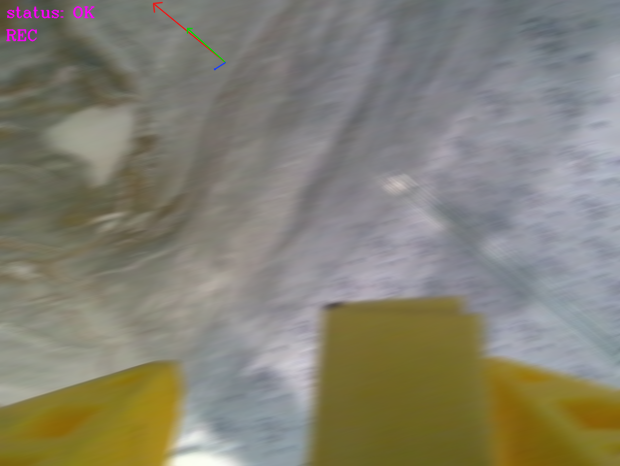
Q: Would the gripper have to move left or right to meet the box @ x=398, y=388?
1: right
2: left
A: 1
